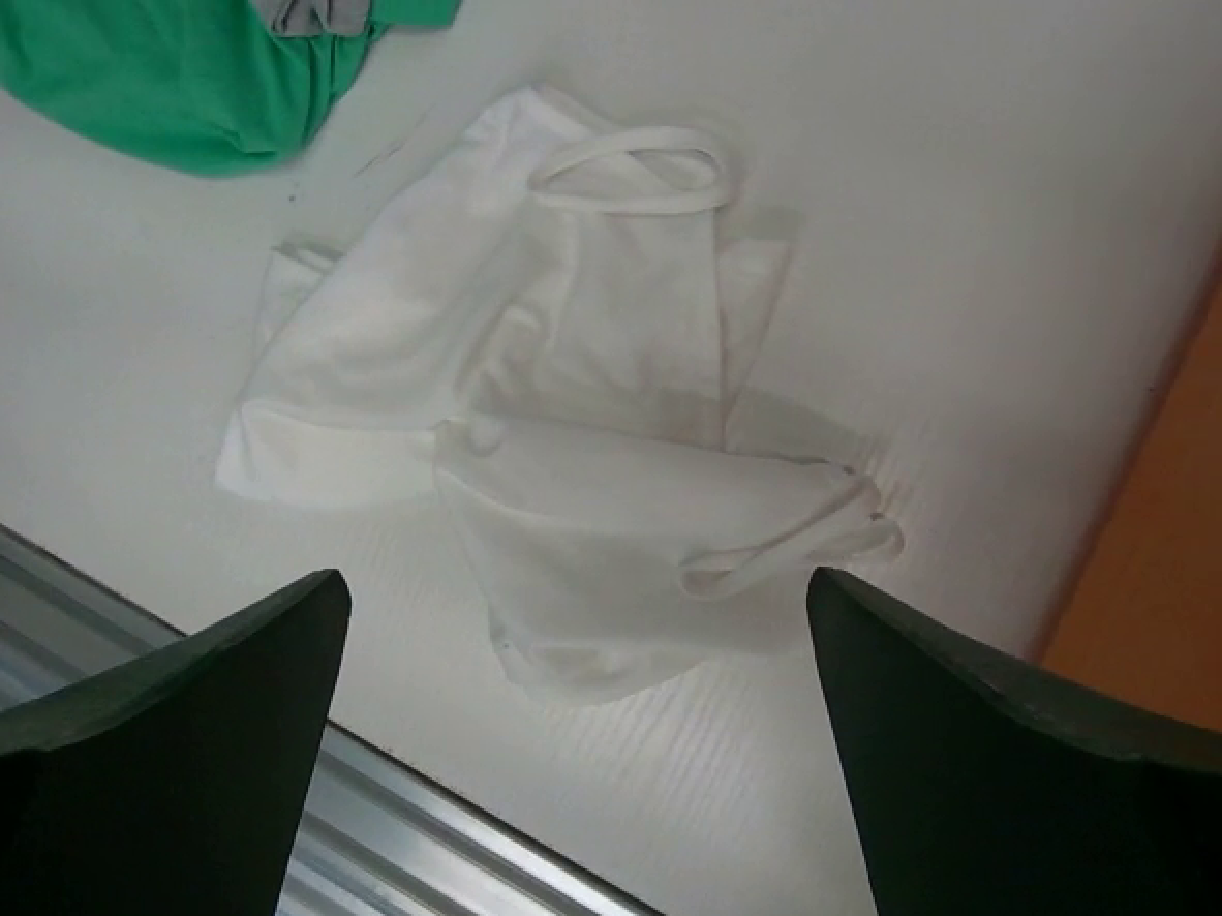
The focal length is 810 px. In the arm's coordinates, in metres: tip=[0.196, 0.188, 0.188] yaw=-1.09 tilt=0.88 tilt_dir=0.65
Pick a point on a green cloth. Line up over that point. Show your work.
Green cloth: at (176, 79)
Spot straight below the gripper: (667, 535)
Offset right in the picture ≈ -0.201 m
Offset up in the picture ≈ 0.188 m
Picture right, in the arm's axes = (cos(yaw), sin(yaw)) = (cos(-1.09), sin(-1.09)) = (0.462, -0.887)
Picture up, in the arm's axes = (-sin(yaw), cos(yaw)) = (0.887, 0.462)
Move = offset right × picture right + offset up × picture up = -0.201 × (0.462, -0.887) + 0.188 × (0.887, 0.462) = (0.074, 0.265) m
New position = tip + move = (0.196, 0.188) + (0.074, 0.265) = (0.270, 0.453) m
Distance to move = √(0.074² + 0.265²) = 0.275 m
Lined up already (within 0.02 m)? 0.275 ≥ 0.02, so no
